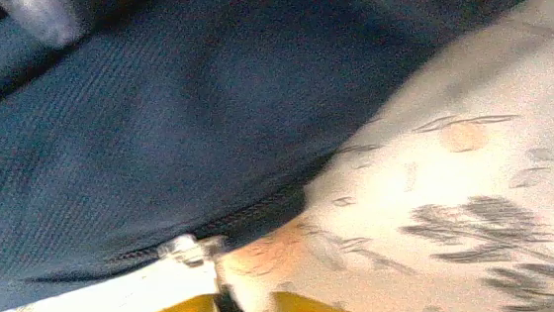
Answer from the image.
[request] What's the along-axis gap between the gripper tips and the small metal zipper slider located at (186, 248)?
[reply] 1.6 centimeters
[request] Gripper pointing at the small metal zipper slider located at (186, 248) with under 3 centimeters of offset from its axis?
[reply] yep
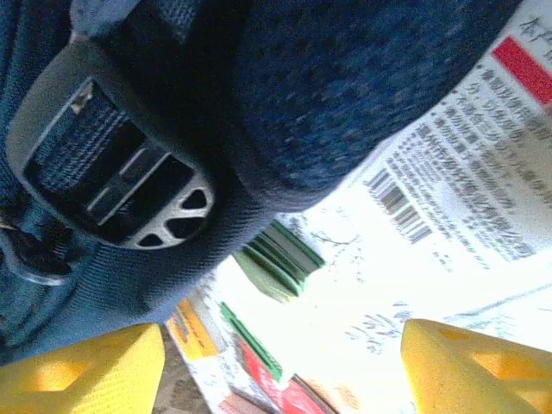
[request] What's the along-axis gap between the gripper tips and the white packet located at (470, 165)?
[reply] 3.4 centimeters
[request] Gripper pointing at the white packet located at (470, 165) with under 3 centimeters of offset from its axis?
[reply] nope
